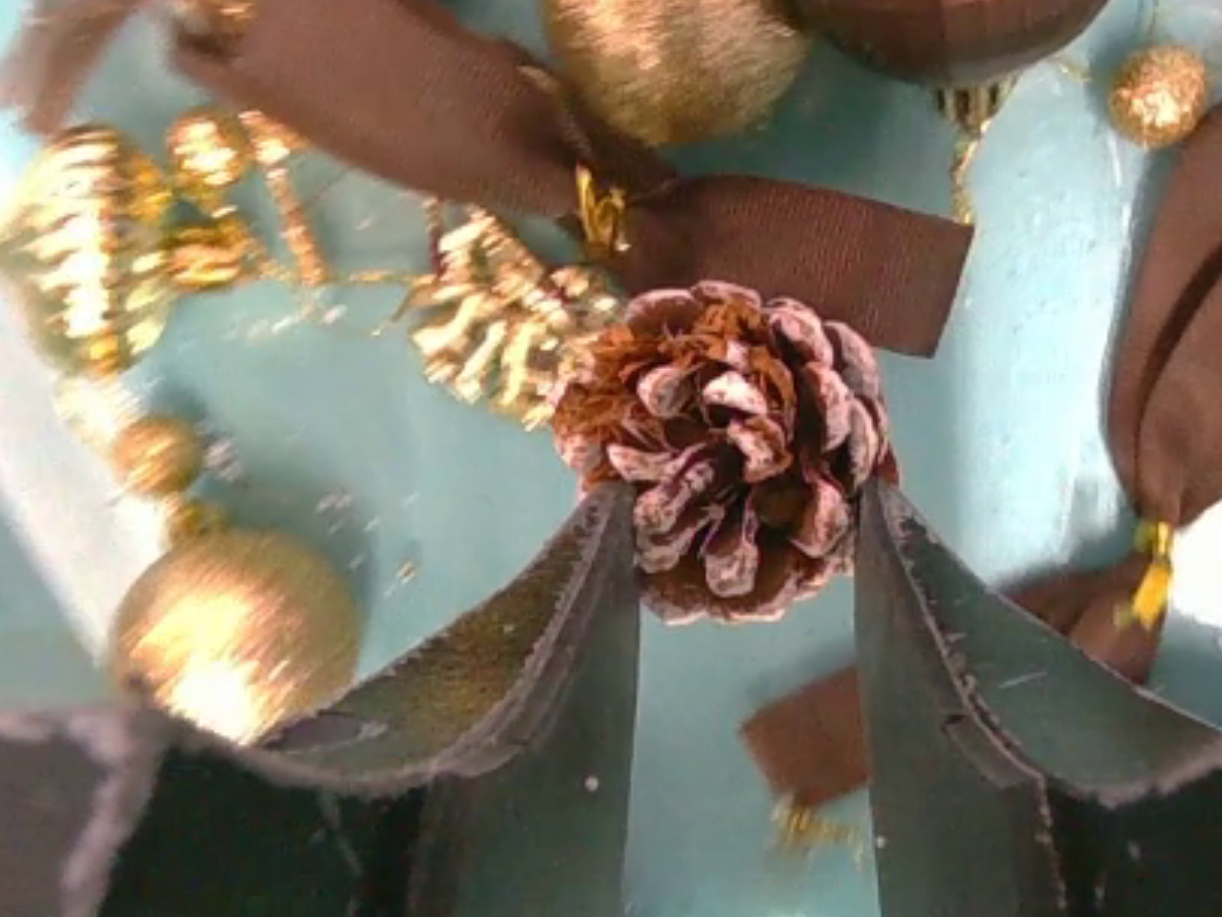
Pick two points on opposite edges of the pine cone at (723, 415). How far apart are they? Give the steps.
Physical size ≈ 4.2 cm
Endpoints: (652, 293), (823, 584)
Size in pixels = √((823 - 652)² + (584 - 293)²) = 338 px
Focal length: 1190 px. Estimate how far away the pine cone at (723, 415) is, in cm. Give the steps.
Depth = focal length · physical size / size in pixels = 1190 · 4.2 / 338 = 14.8 cm
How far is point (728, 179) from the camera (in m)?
0.16
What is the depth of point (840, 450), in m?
0.14
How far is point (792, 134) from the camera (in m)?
0.18
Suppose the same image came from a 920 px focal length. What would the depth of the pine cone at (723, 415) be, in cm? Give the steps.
Depth = focal length · physical size / size in pixels = 920 · 4.2 / 338 = 11.4 cm
